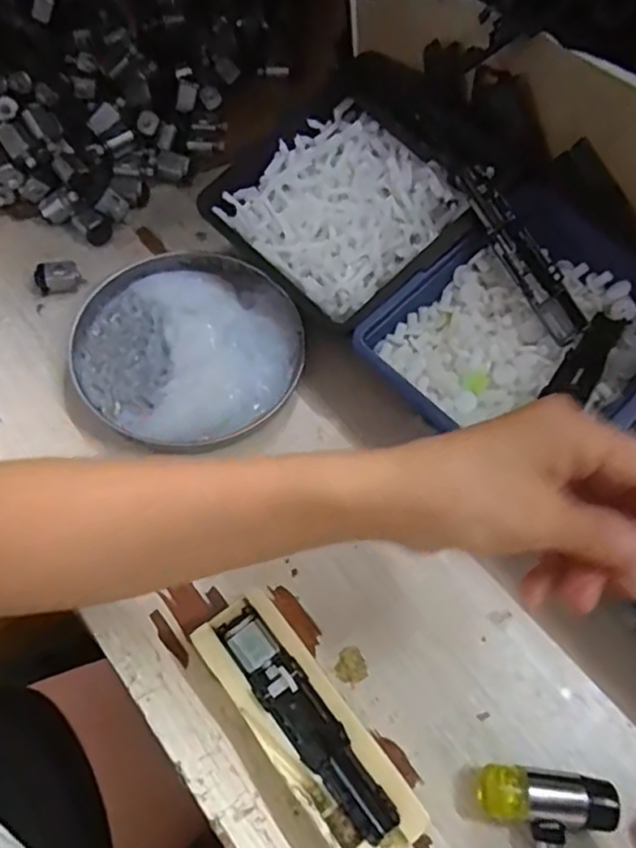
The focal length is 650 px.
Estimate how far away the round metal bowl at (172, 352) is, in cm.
42.2
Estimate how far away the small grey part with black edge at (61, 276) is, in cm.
44.0
